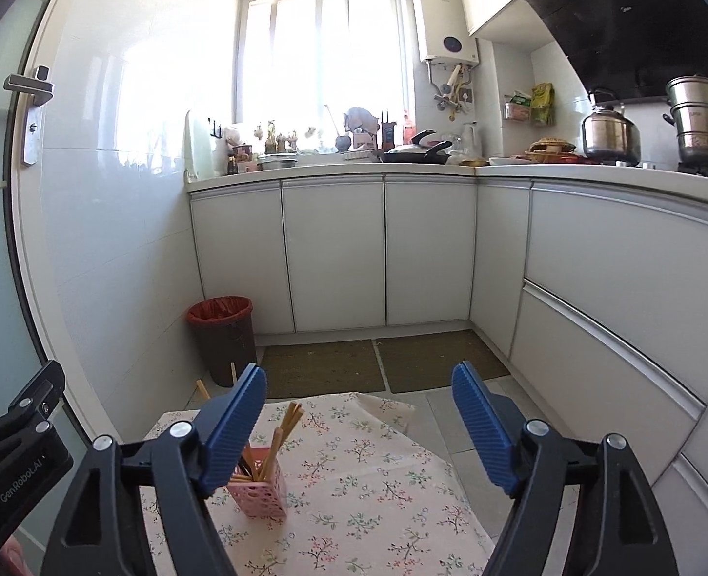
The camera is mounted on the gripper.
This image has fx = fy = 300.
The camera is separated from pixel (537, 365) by 80.5 cm.
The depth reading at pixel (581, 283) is 60.5 cm.
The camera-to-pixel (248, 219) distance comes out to 112.1 cm.
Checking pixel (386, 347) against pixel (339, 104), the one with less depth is pixel (386, 347).
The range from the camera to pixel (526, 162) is 107.9 cm.
